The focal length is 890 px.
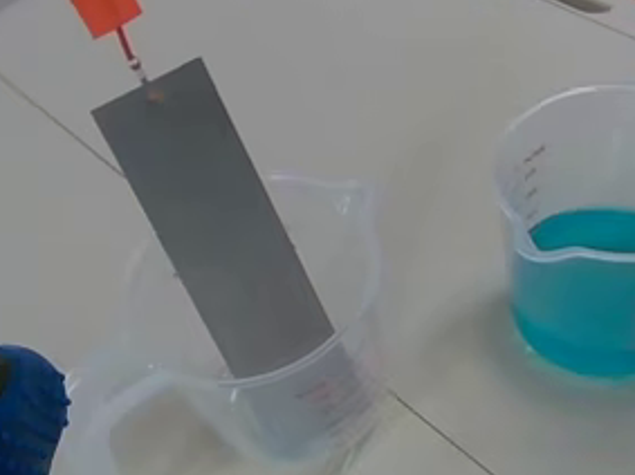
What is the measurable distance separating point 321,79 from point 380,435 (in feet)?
0.794

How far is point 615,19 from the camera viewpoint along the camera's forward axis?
1.706ft

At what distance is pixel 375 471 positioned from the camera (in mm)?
344

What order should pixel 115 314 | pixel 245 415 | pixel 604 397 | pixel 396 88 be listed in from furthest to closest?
1. pixel 396 88
2. pixel 115 314
3. pixel 604 397
4. pixel 245 415

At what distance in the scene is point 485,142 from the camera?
1.535 feet

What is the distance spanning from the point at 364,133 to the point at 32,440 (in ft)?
1.296

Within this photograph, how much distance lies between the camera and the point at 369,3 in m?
0.569

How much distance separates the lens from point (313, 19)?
1.860 feet

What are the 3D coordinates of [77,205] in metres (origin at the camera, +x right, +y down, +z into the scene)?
(-0.129, -0.017, 0.485)

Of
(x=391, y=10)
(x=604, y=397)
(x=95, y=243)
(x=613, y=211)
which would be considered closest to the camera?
(x=604, y=397)

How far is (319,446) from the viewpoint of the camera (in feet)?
1.145

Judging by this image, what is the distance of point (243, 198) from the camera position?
1.113 ft

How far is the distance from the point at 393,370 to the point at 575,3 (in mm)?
297

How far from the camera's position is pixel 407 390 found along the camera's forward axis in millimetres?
369

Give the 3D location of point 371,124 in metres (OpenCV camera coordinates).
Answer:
(0.029, -0.060, 0.491)

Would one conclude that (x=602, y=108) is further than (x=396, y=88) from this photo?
No

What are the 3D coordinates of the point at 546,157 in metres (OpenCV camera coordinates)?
(0.093, -0.032, 0.366)

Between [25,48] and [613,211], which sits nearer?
[613,211]

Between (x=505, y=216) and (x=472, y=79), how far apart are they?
0.643ft

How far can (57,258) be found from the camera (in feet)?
1.505

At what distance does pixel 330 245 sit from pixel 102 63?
285 mm

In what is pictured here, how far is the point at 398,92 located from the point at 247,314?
0.686ft

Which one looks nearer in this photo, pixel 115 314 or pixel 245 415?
pixel 245 415
